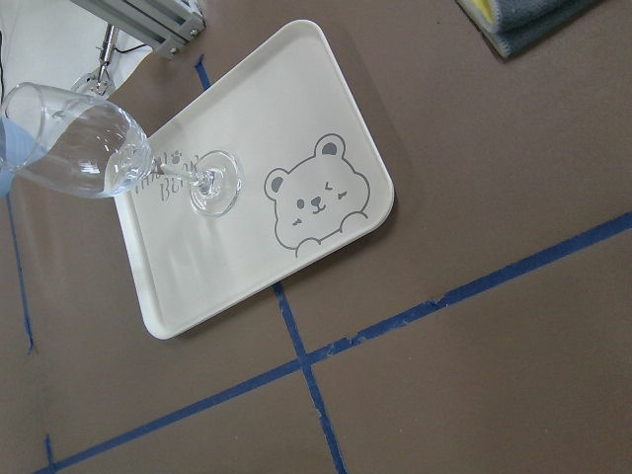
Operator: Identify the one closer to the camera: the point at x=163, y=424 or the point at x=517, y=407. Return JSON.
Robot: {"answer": "point at x=517, y=407"}
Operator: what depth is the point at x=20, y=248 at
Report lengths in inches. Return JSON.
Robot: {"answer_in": 25.8}
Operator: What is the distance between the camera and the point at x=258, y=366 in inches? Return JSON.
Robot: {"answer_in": 16.8}
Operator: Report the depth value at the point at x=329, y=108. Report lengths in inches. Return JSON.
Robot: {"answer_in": 16.4}
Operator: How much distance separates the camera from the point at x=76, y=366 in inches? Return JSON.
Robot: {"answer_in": 22.2}
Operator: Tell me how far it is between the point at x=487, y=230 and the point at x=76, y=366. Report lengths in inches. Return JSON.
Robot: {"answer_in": 20.0}
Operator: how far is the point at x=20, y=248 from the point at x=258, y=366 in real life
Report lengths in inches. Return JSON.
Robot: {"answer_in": 17.7}
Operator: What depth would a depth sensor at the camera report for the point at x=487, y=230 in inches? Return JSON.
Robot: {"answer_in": 13.3}
